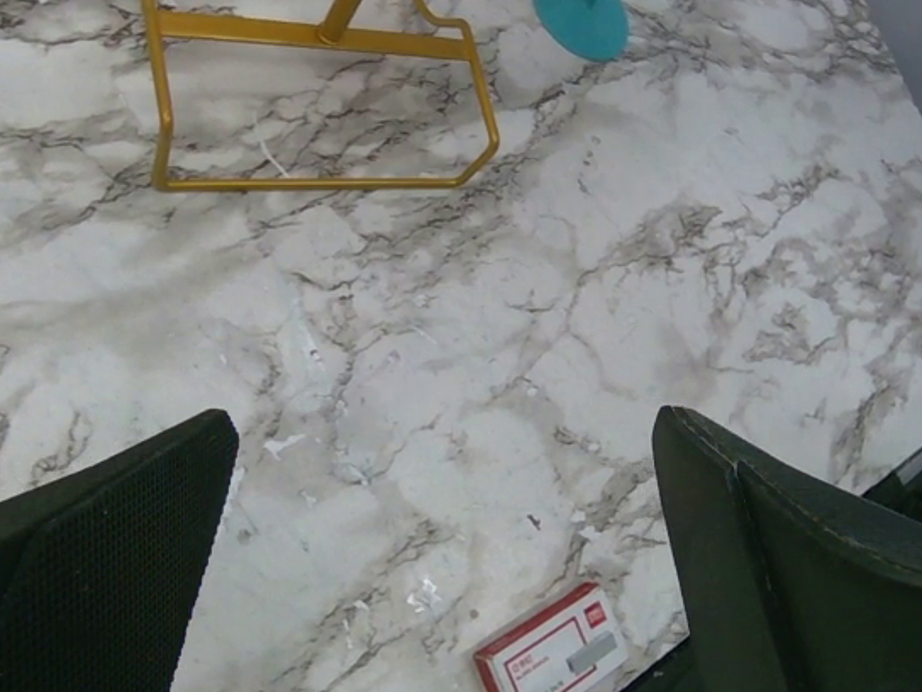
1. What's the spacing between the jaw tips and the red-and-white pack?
The red-and-white pack is 227 millimetres away.
